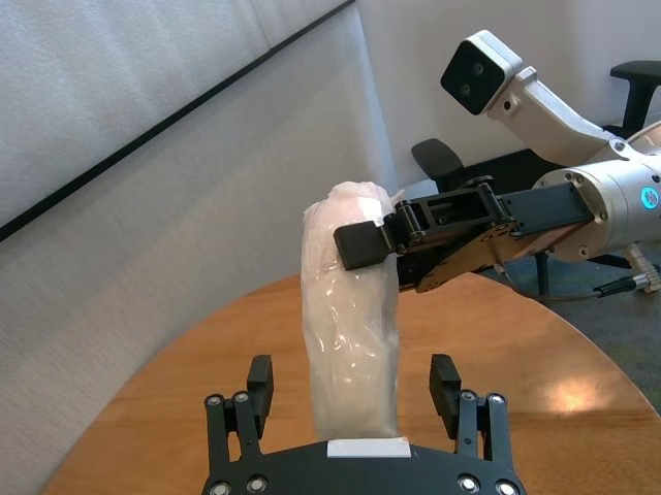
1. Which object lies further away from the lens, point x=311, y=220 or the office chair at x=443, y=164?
the office chair at x=443, y=164
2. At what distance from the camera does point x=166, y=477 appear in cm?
40.5 centimeters
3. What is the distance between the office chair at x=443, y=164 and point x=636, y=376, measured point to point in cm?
76.9 centimeters
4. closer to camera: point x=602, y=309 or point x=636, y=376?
point x=636, y=376
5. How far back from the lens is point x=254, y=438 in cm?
12.5 centimeters
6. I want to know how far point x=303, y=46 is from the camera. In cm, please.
88.4 centimeters
